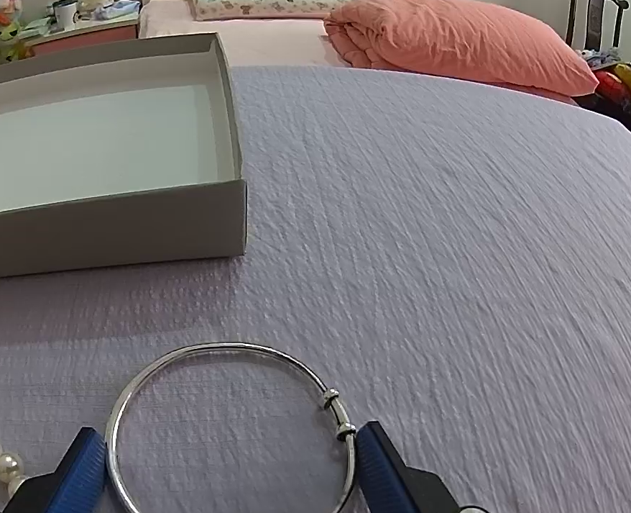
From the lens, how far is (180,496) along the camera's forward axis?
0.334 ft

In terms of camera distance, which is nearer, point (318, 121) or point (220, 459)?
point (220, 459)

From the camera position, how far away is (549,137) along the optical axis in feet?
1.030

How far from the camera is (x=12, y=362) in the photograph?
121mm

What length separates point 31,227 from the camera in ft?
0.431

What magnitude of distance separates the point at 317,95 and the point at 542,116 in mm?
211

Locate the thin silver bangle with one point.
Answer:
(229, 450)

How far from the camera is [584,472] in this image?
0.120 meters

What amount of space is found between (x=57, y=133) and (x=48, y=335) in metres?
0.158

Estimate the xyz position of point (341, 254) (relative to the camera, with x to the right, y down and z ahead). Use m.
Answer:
(0.011, -0.001, 0.178)

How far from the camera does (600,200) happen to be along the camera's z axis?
25.8 cm

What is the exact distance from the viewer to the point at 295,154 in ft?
0.757

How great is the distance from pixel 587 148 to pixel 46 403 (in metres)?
0.406

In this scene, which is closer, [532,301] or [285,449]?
[285,449]

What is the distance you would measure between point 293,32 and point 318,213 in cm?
138.6

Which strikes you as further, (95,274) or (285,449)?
(95,274)

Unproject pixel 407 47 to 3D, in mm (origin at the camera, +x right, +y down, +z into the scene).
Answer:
(233, -491, 948)

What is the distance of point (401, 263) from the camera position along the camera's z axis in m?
0.179
